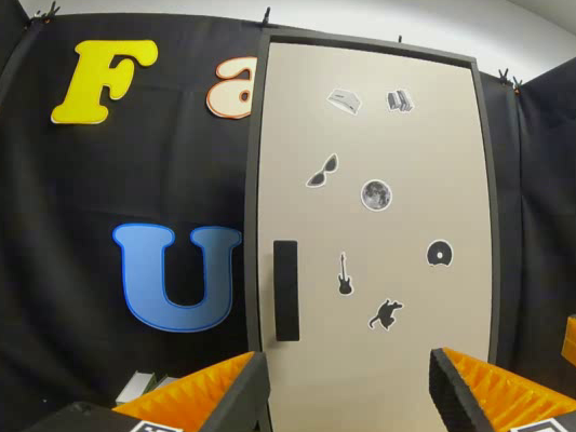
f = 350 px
distance from camera to the spot at [239, 241]: 91 centimetres
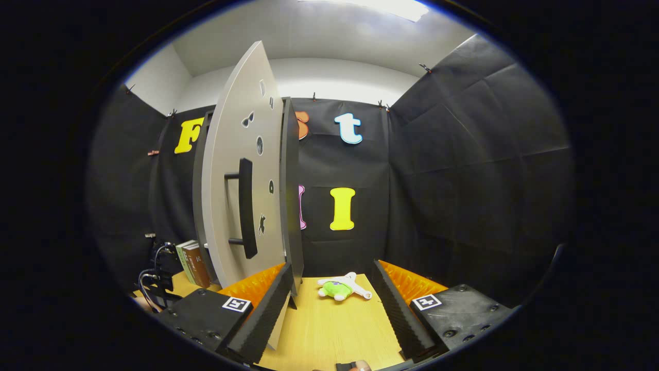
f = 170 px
distance from camera to the spot at [357, 216]: 106 centimetres
